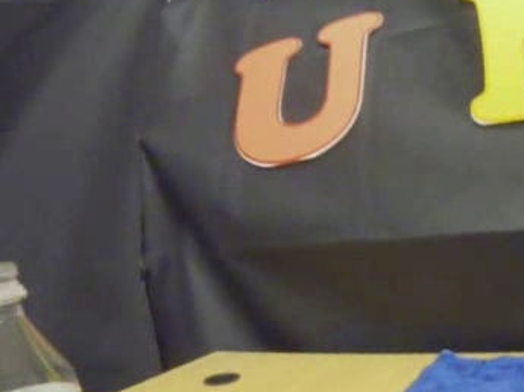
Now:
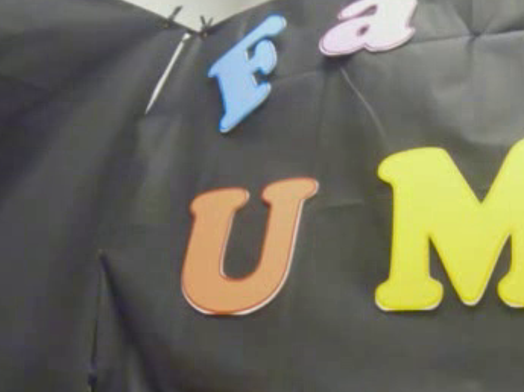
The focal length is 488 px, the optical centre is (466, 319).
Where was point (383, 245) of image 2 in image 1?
[472, 59]
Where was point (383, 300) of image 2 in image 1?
[480, 113]
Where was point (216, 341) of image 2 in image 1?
[283, 193]
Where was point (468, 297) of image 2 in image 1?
out of view
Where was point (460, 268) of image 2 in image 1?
out of view
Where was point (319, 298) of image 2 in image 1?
[401, 125]
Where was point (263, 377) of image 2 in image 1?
[345, 225]
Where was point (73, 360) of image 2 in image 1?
[119, 257]
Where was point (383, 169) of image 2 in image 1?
out of view
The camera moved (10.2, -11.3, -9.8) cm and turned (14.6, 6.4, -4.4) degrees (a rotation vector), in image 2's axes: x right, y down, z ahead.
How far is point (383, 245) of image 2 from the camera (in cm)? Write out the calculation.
Same point in image 1: (472, 59)
Lens distortion: too large to triangulate
Estimated depth ~ 80.7 cm
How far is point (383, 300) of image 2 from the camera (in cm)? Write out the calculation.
Same point in image 1: (480, 113)
Lens distortion: too large to triangulate
Estimated depth ~ 78.7 cm
